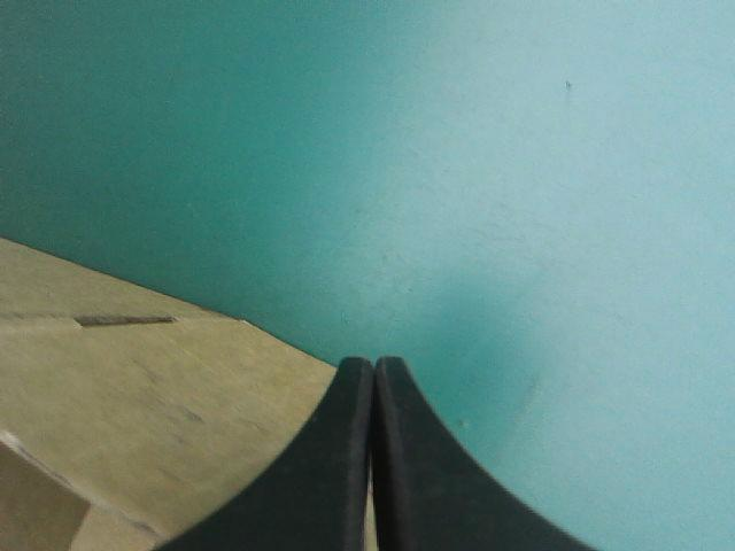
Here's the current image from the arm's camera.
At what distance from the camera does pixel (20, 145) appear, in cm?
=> 31.8cm.
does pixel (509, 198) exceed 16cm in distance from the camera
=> Yes.
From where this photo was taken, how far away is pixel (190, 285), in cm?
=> 29.9cm.
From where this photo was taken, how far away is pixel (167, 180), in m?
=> 0.305m.
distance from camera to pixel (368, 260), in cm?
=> 28.4cm.
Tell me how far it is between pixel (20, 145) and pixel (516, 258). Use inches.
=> 10.8in.
